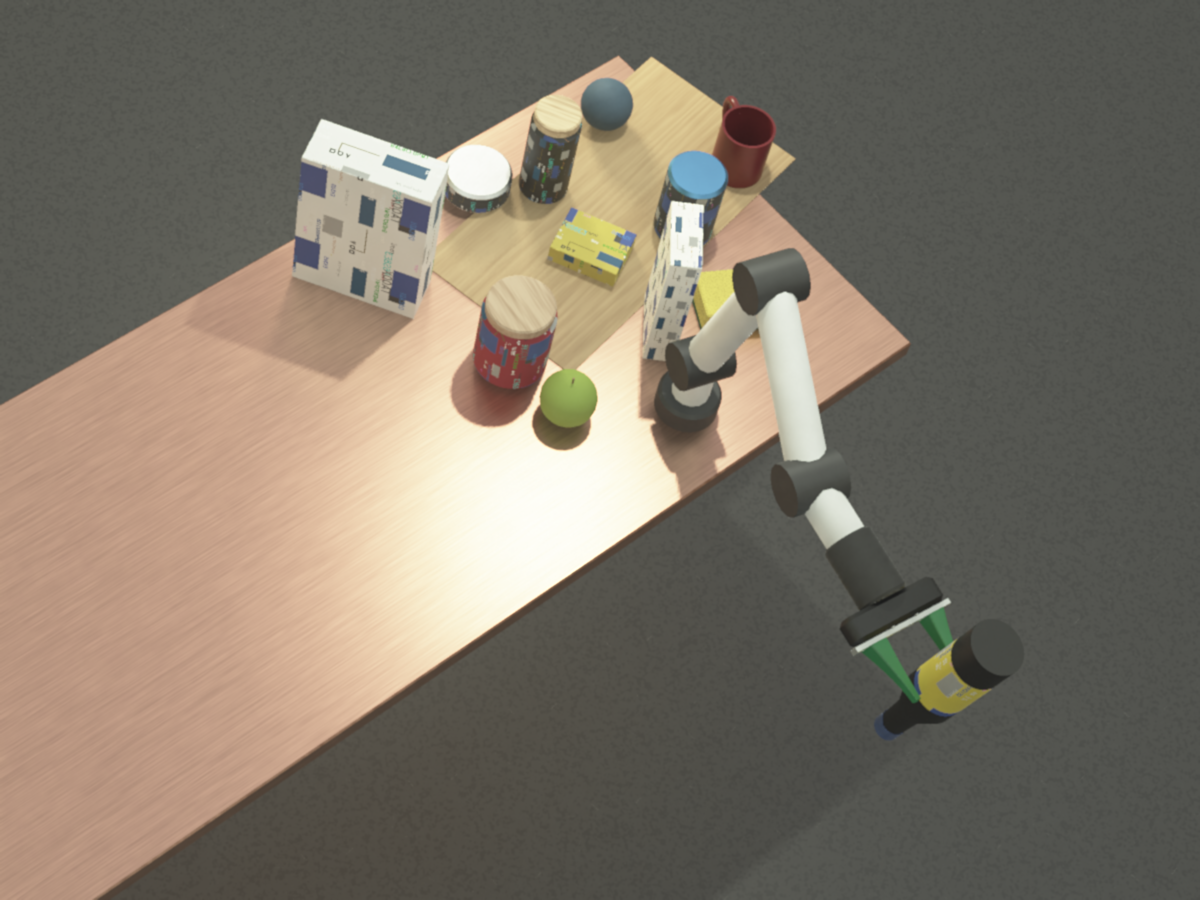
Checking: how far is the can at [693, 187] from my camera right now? 9.8 feet.
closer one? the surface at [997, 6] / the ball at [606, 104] The ball at [606, 104].
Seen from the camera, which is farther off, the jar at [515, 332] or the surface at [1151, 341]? The surface at [1151, 341].
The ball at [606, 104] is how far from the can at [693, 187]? 0.6 feet.
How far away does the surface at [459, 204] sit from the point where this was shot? 10.0 feet.
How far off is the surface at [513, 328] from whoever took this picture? 9.3 feet.
